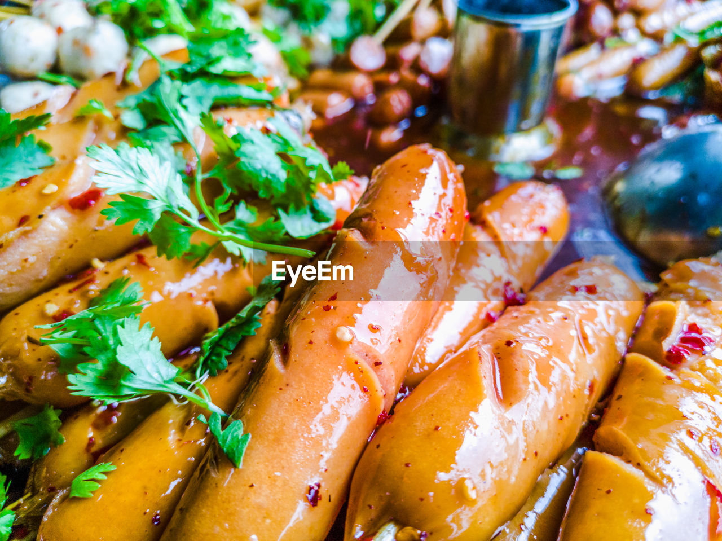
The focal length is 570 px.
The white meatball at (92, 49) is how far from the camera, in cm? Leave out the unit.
23.7
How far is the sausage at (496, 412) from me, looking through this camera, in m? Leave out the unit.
0.130
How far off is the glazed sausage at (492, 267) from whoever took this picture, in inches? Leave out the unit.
7.0
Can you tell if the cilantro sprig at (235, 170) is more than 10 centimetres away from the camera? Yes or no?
yes
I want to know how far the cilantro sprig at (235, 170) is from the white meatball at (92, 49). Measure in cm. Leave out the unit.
12.0
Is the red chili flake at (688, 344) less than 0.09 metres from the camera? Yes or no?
no
